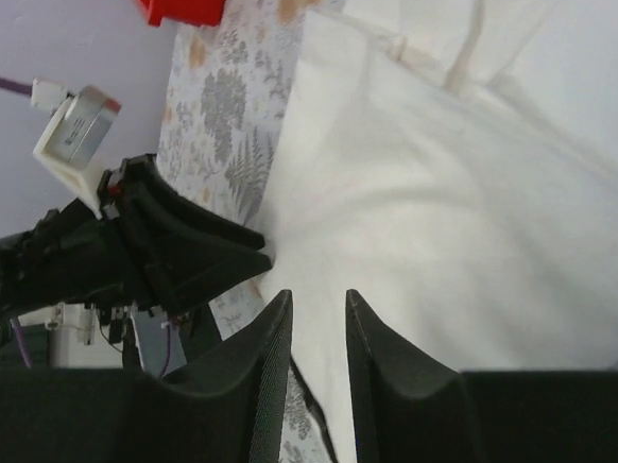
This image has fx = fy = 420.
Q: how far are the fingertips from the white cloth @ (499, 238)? 8.7 cm
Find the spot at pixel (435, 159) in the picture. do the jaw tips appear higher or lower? lower
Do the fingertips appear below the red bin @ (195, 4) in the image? yes
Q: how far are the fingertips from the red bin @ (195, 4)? 43.5 cm
